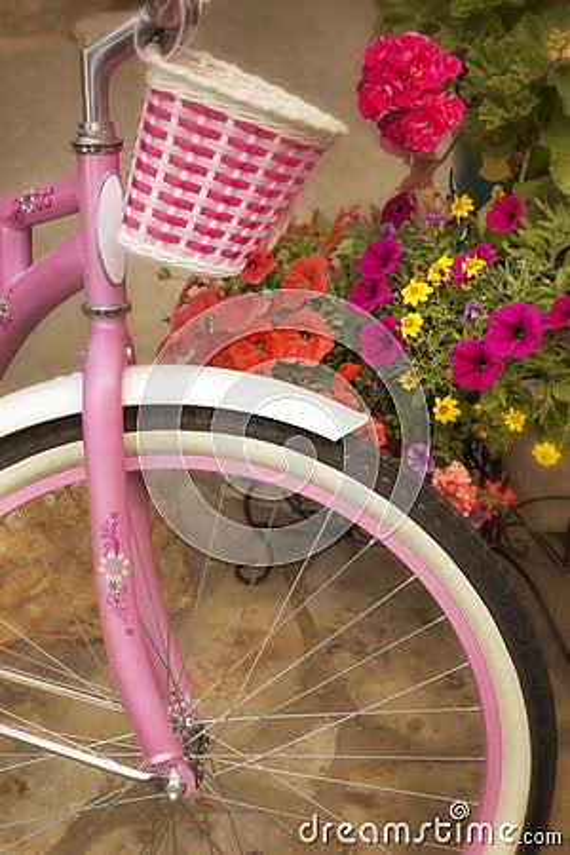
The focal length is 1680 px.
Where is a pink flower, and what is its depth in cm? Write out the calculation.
Pixel: (409, 92)
Opposite edges: (396, 37), (422, 151)
Apparent size = √((422 - 396)² + (151 - 37)²) = 117 px
Actual size ≈ 11.3 cm
Depth = focal length × actual size / apparent size = 1680 × 11.3 / 117 = 162.3 cm
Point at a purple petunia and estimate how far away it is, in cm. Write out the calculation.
Pixel: (513, 331)
Opposite edges: (494, 352), (532, 306)
Apparent size = √((532 - 494)² + (352 - 306)²) = 60 px
Actual size ≈ 5.7 cm
Depth = focal length × actual size / apparent size = 1680 × 5.7 / 60 = 159.6 cm
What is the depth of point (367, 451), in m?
1.414
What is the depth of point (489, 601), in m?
1.436
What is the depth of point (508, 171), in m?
1.792
